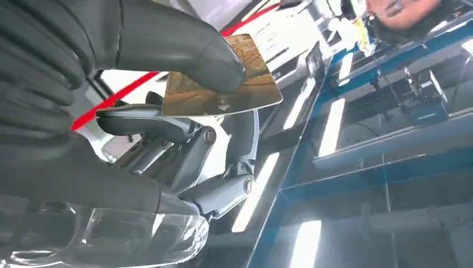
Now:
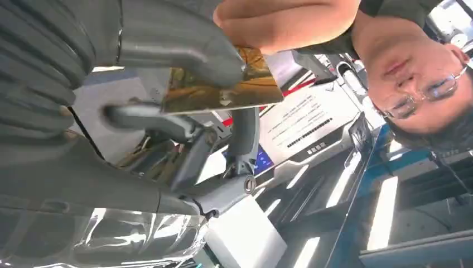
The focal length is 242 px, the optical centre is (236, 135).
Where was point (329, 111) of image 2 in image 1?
[285, 41]
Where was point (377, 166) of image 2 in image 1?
[327, 92]
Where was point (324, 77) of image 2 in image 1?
[289, 1]
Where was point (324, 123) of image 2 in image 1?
[281, 53]
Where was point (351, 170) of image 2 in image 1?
[306, 95]
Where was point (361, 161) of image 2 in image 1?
[315, 87]
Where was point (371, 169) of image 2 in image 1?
[322, 94]
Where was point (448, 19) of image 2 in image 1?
out of view
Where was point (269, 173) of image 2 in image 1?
hidden
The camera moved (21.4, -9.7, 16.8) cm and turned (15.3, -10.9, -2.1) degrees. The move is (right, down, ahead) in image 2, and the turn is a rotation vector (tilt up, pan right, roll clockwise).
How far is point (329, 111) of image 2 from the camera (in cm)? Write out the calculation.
Same point in image 1: (285, 41)
Lens distortion: small
Corrected for the turn = (285, 41) rotated by (-15.3, 10.9, 2.1) degrees = (333, 109)
Shift in x = 333 - 329 = 4 px, too small to triangulate
Depth ~ 699.0 cm
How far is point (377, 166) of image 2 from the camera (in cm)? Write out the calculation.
Same point in image 1: (327, 92)
Lens distortion: small
Corrected for the turn = (327, 92) rotated by (-15.3, 10.9, 2.1) degrees = (384, 161)
Shift in x = 384 - 377 = 7 px, too small to triangulate
Depth ~ 405.2 cm
